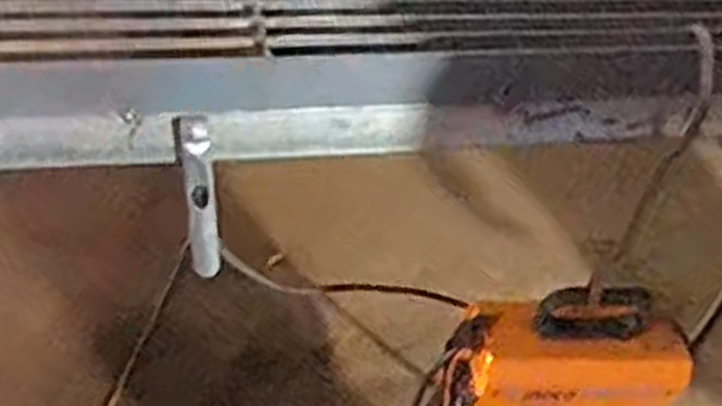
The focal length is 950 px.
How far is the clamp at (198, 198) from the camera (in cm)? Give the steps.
Edge pixels: (189, 117), (209, 279)
Physical span ≈ 14.4 cm
Span in pixels = √((209 − 189)² + (279 − 117)²) = 163 px
Distance = focal length × physical span ÷ span in pixels = 950 × 14.4 ÷ 163 = 83.9 cm
